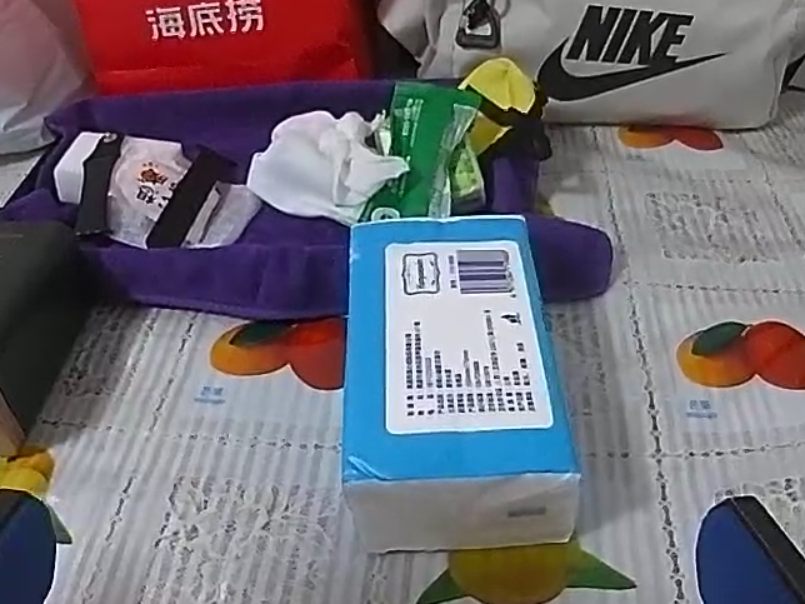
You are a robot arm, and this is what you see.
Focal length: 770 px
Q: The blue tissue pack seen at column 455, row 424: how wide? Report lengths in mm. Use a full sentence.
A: Width-wise, the blue tissue pack seen at column 455, row 424 comes in at 87 millimeters.
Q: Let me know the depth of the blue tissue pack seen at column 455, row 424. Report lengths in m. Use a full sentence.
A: From where the picture was taken, the blue tissue pack seen at column 455, row 424 is about 0.287 meters away.
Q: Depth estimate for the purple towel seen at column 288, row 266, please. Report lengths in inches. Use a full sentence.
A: The camera is separated from the purple towel seen at column 288, row 266 by 16.1 inches.
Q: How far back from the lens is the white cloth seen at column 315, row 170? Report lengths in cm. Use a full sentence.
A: The z-distance from the camera to the white cloth seen at column 315, row 170 is 48.0 centimeters.
